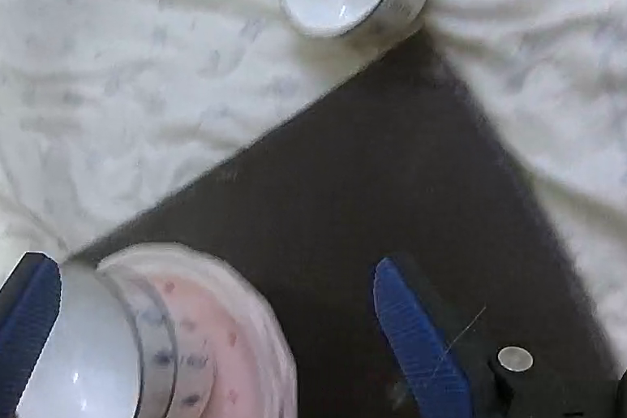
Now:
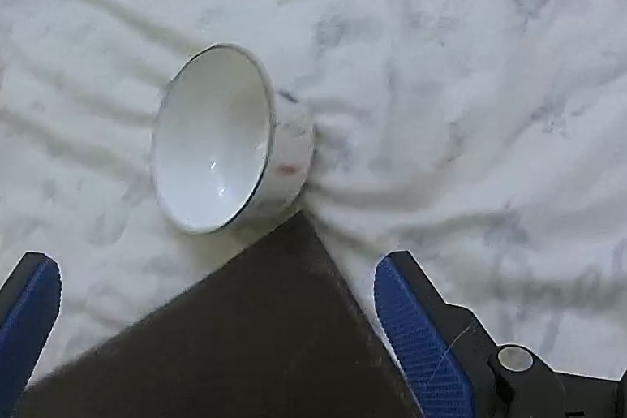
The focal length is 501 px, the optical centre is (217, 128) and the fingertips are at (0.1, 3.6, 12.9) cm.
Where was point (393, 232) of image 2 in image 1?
[512, 36]
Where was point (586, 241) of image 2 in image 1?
out of view
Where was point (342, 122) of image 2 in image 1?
out of view
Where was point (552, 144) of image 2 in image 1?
out of view
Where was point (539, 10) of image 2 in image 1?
out of view
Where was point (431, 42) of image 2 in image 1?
out of view
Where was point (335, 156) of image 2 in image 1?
out of view
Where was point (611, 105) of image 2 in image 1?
out of view
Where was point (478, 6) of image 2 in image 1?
out of view
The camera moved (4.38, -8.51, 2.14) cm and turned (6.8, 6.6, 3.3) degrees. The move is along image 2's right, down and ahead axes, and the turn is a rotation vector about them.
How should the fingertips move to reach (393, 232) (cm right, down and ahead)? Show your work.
Same point in image 1: (512, 36)
Lens distortion: too large to triangulate
Depth by eye ≈ 25.1 cm
Right of the camera ≈ 9.4 cm
Down from the camera ≈ 5.5 cm
From the fingertips = (right, down, depth) − fingertips = (9.4, 5.5, 25.1) − (0.1, 3.6, 12.9) = (9.3, 1.9, 12.2) cm
Is that point where the fingertips would close? no
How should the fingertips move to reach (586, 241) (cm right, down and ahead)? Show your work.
Same point in image 1: out of view, so can't triangulate
Depth by eye ≈ 17.8 cm
Right of the camera ≈ 16.9 cm
Down from the camera ≈ 5.2 cm
From the fingertips = (right, down, depth) − fingertips = (16.9, 5.2, 17.8) − (0.1, 3.6, 12.9) = (16.8, 1.6, 4.9) cm
Is that point where the fingertips would close? no
